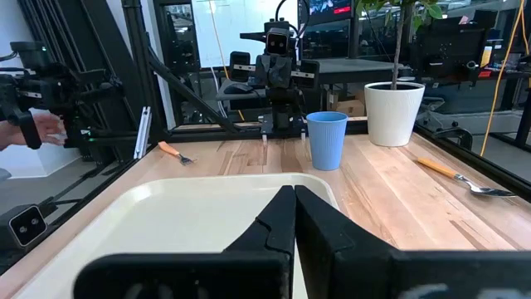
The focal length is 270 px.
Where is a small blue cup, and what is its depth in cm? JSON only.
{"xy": [327, 123], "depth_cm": 50.4}
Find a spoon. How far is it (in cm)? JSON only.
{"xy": [482, 191], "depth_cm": 42.8}
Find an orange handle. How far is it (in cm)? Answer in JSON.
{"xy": [436, 166], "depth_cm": 52.4}
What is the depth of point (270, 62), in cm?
54.7
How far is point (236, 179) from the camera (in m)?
0.49
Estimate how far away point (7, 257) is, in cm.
34.4
